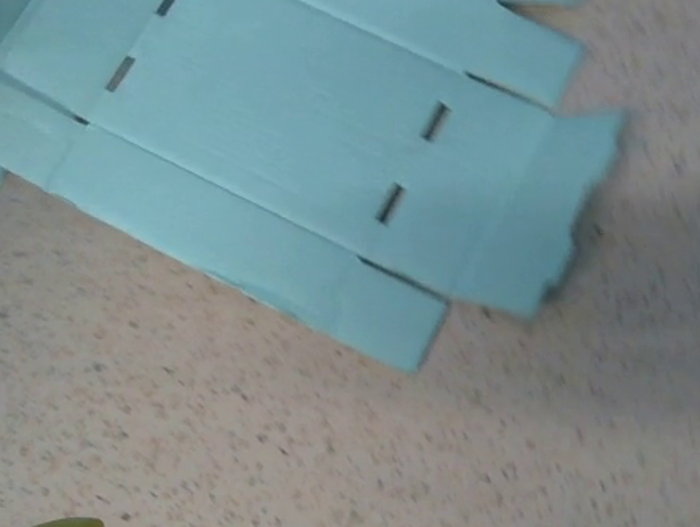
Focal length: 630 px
Checking: how far is pixel (595, 393) from my camera right now? Tell me briefly. Answer: Roughly 23.3 centimeters from the viewpoint.
Q: distance between pixel (595, 393) and pixel (616, 253)? Tell me briefly. Answer: About 6.0 centimeters.
Calculate the distance from pixel (552, 516) to pixel (125, 32). Tell me briefly. Answer: My estimate is 29.2 centimeters.
Does pixel (616, 253) appear closer to the camera than pixel (125, 32) in this picture? Answer yes or no. Answer: Yes.
how far between pixel (562, 202) and pixel (514, 7)
Tell me briefly. Answer: I'd say 11.4 centimeters.
is pixel (616, 436) further away than 38 centimeters from cam
Answer yes or no. Answer: No.
From this vantage point, how far off is pixel (514, 7)? Tell me briefly. Answer: 31.9 centimeters.
